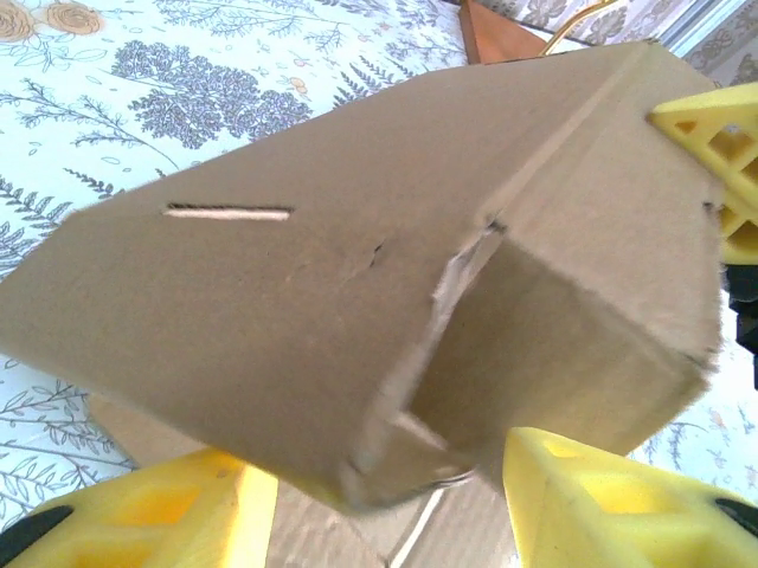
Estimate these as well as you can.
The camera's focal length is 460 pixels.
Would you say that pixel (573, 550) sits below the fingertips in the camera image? Yes.
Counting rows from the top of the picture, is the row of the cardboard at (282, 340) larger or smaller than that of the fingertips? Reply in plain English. The row number is smaller for the cardboard at (282, 340).
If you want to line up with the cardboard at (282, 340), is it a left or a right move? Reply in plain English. To reach the cardboard at (282, 340), the hand has to go left.
